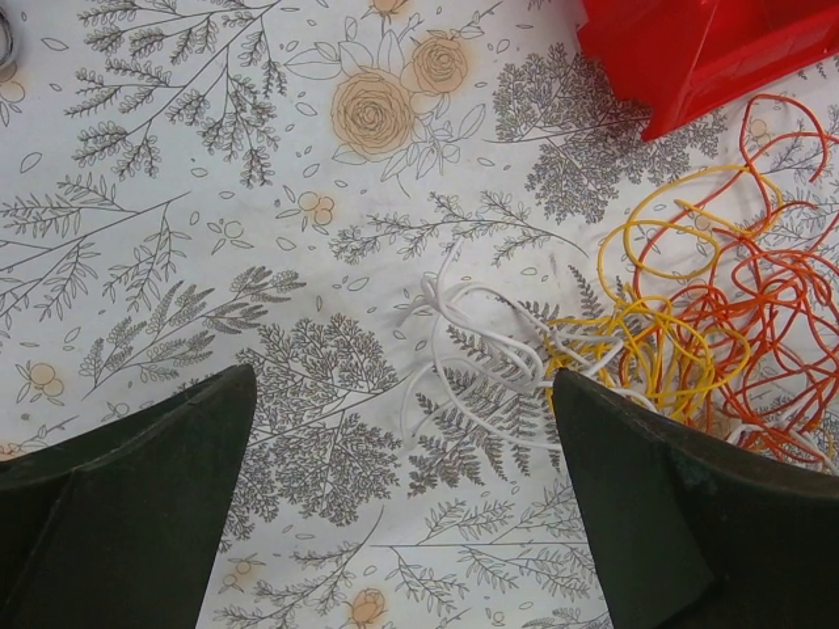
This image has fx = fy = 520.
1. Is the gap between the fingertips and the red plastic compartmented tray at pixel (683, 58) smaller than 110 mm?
No.
